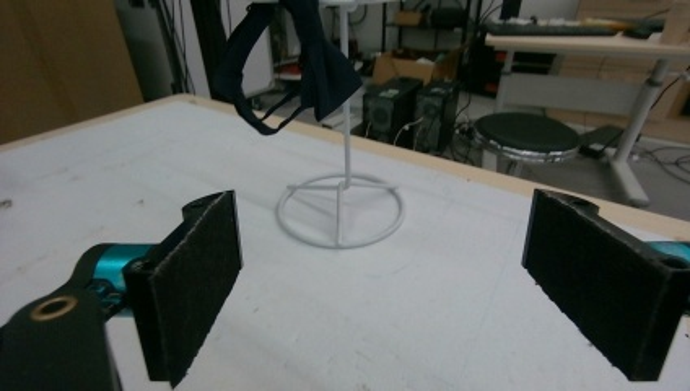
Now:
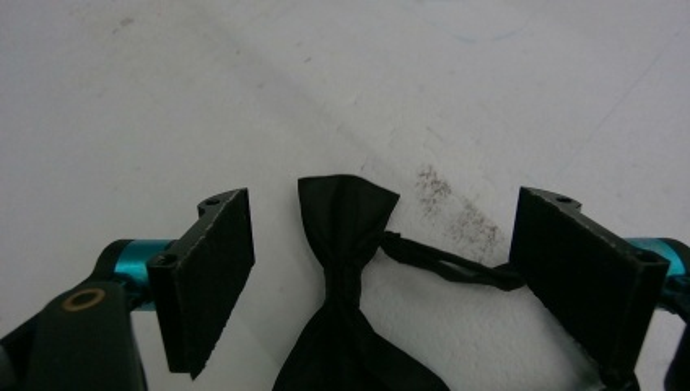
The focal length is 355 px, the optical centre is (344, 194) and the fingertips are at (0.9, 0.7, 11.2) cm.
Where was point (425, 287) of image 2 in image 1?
out of view
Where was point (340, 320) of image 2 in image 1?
out of view
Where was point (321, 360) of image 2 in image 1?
out of view
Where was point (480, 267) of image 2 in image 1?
out of view
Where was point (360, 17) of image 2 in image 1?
[293, 270]
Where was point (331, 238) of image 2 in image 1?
out of view
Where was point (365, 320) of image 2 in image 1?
out of view
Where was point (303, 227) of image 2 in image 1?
out of view
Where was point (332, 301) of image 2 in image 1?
out of view
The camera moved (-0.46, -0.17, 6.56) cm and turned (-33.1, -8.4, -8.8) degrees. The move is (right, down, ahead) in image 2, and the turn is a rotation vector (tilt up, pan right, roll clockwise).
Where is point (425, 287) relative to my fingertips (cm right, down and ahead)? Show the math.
Match in image 1: out of view, so can't triangulate
Estimated depth ≈ 15.6 cm
Right of the camera = (x - centre x) * depth / focal length = (425 - 344) * 15.6 / 355 = 3.6 cm
Down from the camera = (y - centre y) * depth / focal length = (287 - 194) * 15.6 / 355 = 4.1 cm
From the fingertips = (right, down, depth) - fingertips = (3.6, 4.1, 15.6) - (0.9, 0.7, 11.2) = (2.7, 3.4, 4.4) cm
Between the fingers? no
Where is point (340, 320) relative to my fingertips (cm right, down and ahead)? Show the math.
Match in image 1: out of view, so can't triangulate
Estimated depth ≈ 14.1 cm
Right of the camera = (x - centre x) * depth / focal length = (340 - 344) * 14.1 / 355 = -0.2 cm
Down from the camera = (y - centre y) * depth / focal length = (320 - 194) * 14.1 / 355 = 5.0 cm
From the fingertips = (right, down, depth) - fingertips = (-0.2, 5.0, 14.1) - (0.9, 0.7, 11.2) = (-1.1, 4.3, 2.9) cm
Between the fingers? no
